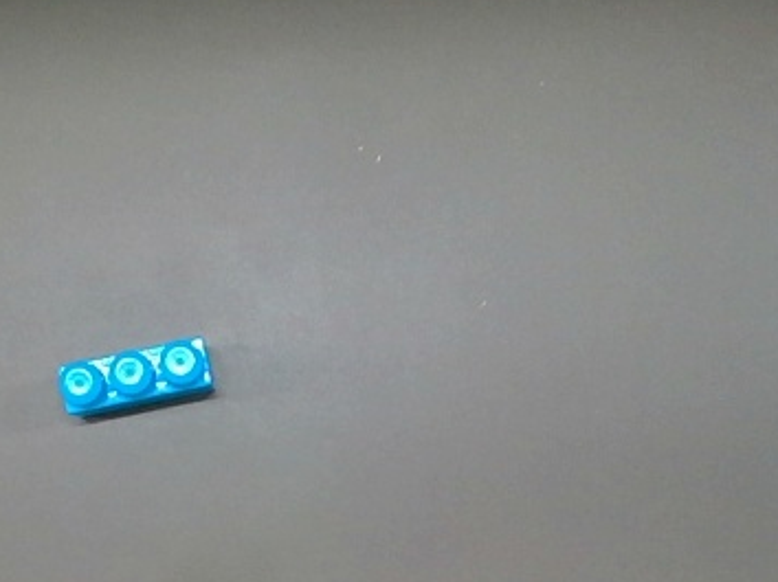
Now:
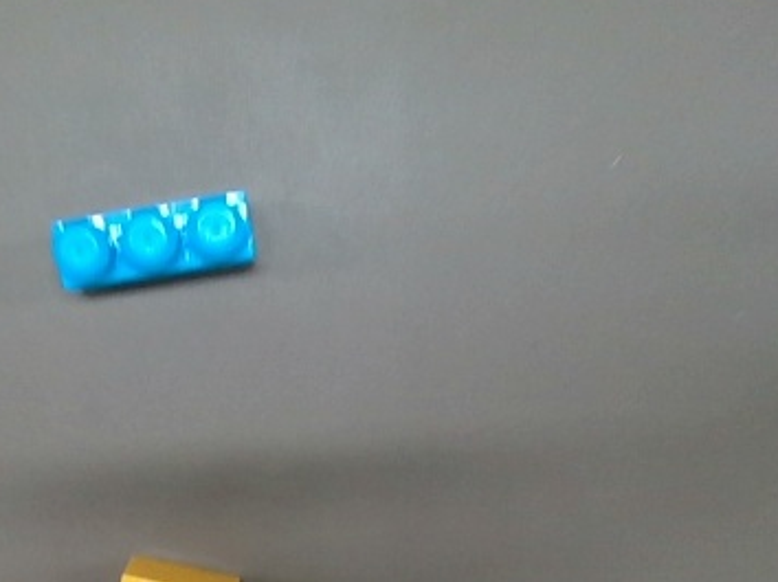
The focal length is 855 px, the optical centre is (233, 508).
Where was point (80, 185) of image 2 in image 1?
[79, 338]
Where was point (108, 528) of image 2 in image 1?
out of view
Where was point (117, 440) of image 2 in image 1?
[111, 532]
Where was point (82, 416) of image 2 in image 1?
[83, 514]
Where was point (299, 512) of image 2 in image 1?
out of view
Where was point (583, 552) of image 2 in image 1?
out of view
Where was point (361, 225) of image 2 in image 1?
[295, 358]
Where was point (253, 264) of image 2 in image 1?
[213, 390]
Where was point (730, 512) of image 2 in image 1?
[615, 570]
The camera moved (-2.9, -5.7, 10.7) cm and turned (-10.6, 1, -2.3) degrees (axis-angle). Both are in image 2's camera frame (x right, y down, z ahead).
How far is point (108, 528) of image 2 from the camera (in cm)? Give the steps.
Match in image 1: out of view, so can't triangulate
Depth ≈ 48.0 cm
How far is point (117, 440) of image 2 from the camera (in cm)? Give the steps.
Match in image 1: (111, 532)
Lens distortion: small
Corrected for the turn = (111, 532) rotated by (10.6, -1, 2.3) degrees = (96, 367)
Parallax in y = 367 - 440 = -73 px
Pixels from centre = 367 - 508 = -141 px
Depth = (focal length · move down - pixels from centre · move ahead) / parallax = (855 · (-5.7) - (-141) · 10.7) / (-73) = (-4873.5 - (-1508.7)) / (-73) = -3364.8 / (-73) = 46.1 cm
